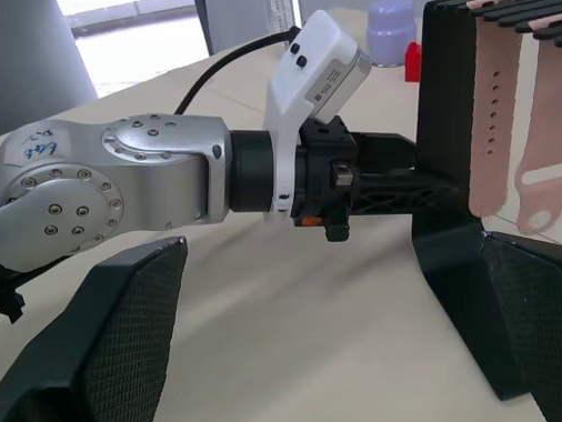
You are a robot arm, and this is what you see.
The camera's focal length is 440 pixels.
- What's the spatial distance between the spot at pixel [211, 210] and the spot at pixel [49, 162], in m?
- About 0.081 m.
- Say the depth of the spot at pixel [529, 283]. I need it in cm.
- Estimated at 8.2 cm.
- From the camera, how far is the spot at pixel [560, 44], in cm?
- Roughly 16.1 cm from the viewpoint.
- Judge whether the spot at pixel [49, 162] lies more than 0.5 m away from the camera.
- No.
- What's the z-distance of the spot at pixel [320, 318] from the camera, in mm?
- Approximately 272 mm.
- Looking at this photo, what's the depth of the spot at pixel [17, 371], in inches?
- Approximately 2.3 in.
